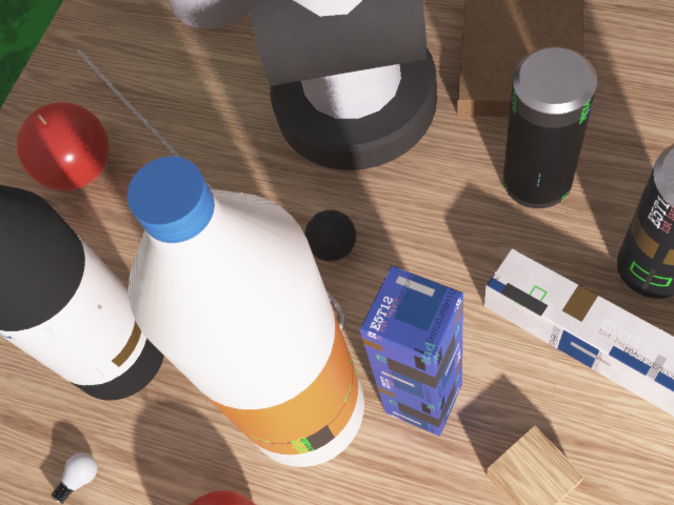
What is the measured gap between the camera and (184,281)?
13.08 inches

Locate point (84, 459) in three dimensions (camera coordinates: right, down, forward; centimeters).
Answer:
(-17.8, 14.6, 57.0)

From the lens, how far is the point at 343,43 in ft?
1.808

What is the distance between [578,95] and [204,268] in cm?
29.4

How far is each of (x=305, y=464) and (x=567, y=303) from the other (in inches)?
8.28

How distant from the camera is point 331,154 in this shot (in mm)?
644

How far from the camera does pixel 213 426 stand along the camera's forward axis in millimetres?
588

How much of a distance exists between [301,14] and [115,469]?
13.64 inches

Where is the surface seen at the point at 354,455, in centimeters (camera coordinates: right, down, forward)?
(1.2, 14.1, 56.6)

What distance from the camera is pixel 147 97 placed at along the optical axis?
72.9cm

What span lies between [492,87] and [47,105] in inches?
14.23

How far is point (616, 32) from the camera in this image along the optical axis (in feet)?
2.268

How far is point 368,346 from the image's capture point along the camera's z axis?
0.444 metres

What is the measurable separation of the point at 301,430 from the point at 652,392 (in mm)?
237

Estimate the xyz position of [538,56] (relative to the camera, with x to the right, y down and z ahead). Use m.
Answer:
(0.131, -0.128, 0.528)

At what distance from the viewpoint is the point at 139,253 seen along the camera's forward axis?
0.352m

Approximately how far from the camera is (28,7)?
75.00 inches
